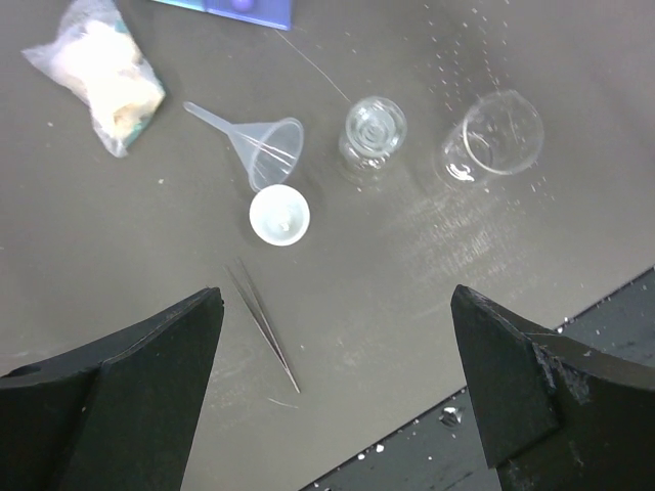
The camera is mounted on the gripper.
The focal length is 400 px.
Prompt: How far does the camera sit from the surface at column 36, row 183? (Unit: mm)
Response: 337 millimeters

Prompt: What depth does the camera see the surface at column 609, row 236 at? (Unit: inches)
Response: 14 inches

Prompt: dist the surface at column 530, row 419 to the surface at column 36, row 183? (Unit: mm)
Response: 398 millimeters

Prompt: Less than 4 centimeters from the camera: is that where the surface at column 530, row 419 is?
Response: no

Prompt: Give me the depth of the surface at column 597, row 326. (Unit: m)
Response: 0.35 meters

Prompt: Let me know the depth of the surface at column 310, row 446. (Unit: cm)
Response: 34 centimeters

